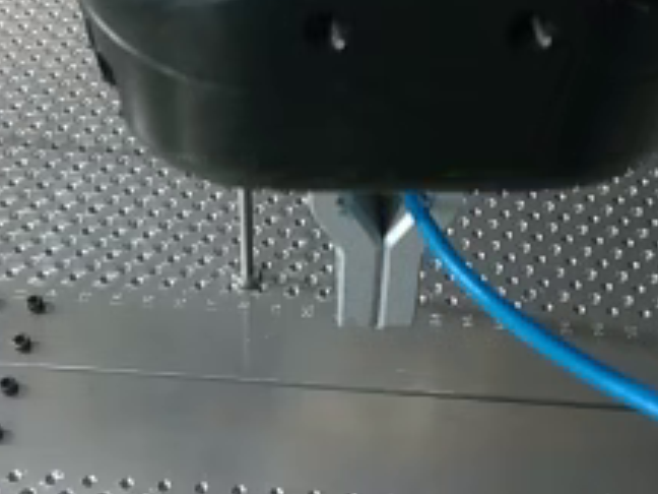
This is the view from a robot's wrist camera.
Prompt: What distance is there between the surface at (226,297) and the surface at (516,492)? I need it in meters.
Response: About 0.208 m

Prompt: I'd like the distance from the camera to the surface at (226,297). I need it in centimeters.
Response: About 58.1 cm

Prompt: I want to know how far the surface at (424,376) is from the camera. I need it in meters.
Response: About 0.548 m

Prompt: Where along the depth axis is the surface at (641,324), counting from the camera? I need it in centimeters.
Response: About 58.4 cm

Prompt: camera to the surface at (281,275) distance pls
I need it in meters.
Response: About 0.596 m

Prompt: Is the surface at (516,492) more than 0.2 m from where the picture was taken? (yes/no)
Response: Yes

